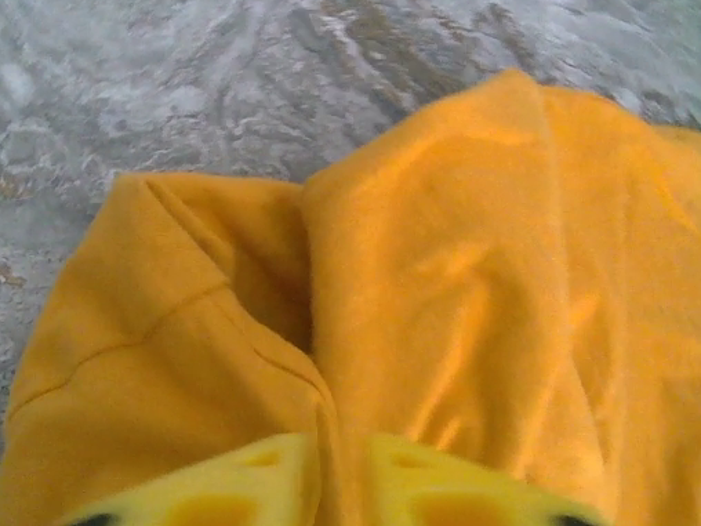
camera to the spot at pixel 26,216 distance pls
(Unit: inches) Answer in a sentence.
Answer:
From where the picture was taken, the spot at pixel 26,216 is about 4.7 inches away.
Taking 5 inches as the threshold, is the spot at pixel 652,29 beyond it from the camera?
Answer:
yes
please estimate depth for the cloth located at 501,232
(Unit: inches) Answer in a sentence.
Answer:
The estimated depth of the cloth located at 501,232 from the camera is 5.2 inches.
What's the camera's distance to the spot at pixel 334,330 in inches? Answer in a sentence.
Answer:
From the lens, the spot at pixel 334,330 is about 4.5 inches away.
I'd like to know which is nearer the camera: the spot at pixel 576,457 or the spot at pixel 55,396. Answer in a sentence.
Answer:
Comparing how far the spot at pixel 576,457 and the spot at pixel 55,396 are from the camera, the nearer is the spot at pixel 55,396.
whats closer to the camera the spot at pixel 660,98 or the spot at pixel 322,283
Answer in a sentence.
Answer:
Weighing the spot at pixel 660,98 against the spot at pixel 322,283 for camera distance, the nearer is the spot at pixel 322,283.
